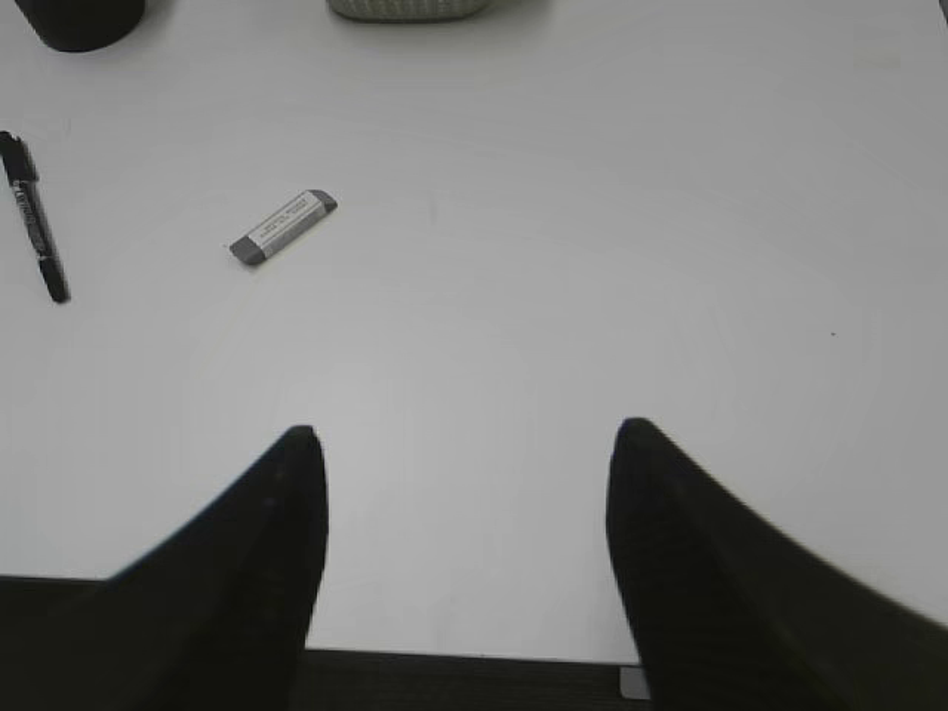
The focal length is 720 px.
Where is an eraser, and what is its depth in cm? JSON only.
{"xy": [282, 228], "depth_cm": 40.8}
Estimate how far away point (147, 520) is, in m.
0.35
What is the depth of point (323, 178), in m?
0.44
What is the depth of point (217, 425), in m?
0.37
